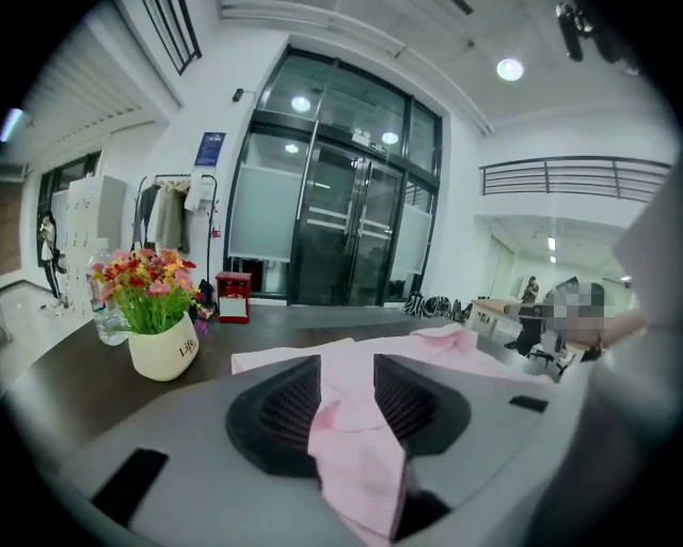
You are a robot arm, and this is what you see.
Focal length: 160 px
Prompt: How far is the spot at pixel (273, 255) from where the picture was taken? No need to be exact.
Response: about 216 centimetres

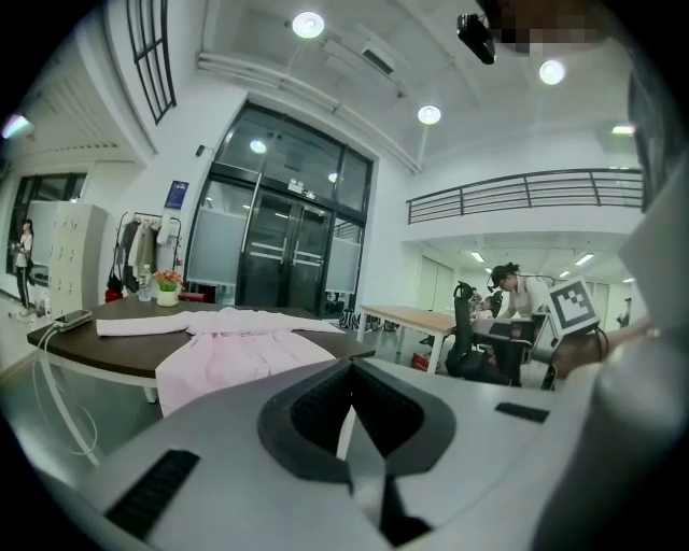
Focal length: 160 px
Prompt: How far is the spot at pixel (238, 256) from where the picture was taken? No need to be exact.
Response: about 253 centimetres

